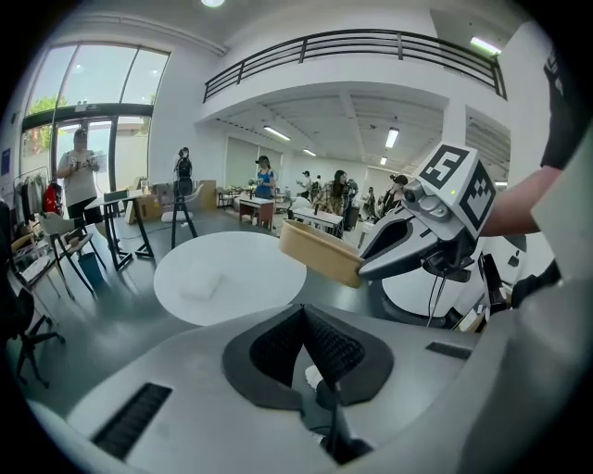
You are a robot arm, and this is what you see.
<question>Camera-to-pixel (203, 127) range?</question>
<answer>3.03 m</answer>
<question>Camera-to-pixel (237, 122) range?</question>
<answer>3.59 m</answer>
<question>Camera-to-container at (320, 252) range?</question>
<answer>0.18 m</answer>
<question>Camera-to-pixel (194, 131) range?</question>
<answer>2.87 m</answer>
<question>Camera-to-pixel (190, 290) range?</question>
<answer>0.29 m</answer>
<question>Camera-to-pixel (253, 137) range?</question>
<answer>4.74 m</answer>
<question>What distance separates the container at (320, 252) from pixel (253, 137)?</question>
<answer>6.32 m</answer>
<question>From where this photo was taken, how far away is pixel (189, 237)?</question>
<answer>1.86 m</answer>
